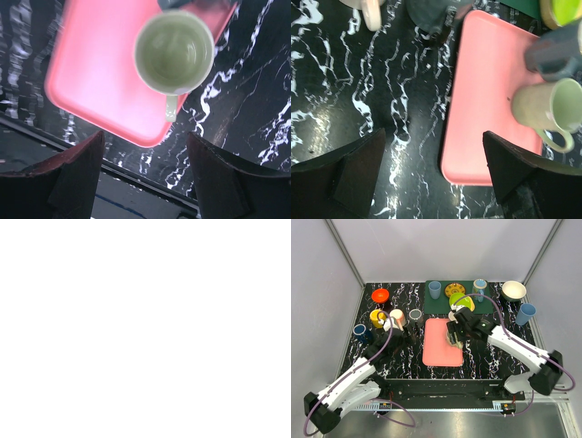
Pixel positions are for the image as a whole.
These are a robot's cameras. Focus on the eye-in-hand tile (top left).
[request] Do you know how wide the pale green mug at 174,56 is (cm)? Leave out the unit.
[reply] 8.3
[request] I want to know how far the pale green mug at 174,56 is from the pink tray at 95,68. [cm] Leave out the unit.
[reply] 12.9
